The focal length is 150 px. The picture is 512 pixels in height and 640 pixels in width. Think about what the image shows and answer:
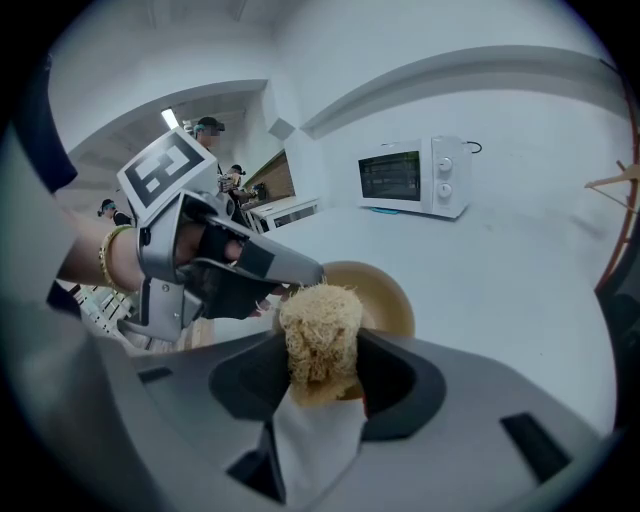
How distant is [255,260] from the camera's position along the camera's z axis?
0.10 m

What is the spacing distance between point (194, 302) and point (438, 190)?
22.06 inches

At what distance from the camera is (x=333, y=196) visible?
155.3cm

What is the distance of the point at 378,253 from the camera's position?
0.33m

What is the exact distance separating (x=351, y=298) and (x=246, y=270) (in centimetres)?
7.8

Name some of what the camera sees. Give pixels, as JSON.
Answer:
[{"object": "tan bowl", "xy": [389, 297]}]

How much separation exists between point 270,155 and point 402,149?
2.43 metres

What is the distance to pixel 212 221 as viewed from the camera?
8.9 centimetres

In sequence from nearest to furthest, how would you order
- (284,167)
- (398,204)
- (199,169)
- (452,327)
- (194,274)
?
(199,169) < (194,274) < (452,327) < (398,204) < (284,167)

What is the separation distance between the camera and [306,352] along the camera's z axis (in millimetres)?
83

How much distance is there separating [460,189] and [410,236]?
0.22m

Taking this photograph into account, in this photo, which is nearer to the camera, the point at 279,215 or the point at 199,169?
the point at 199,169

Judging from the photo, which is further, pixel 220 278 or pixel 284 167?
pixel 284 167

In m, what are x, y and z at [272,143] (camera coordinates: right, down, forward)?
(-0.806, -1.704, 1.920)

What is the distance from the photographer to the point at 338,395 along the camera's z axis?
0.08m

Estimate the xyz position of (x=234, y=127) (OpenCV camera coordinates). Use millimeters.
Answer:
(-2437, -3432, 2956)

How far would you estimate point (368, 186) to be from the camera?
0.60 metres

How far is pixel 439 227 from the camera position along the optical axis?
1.228 feet
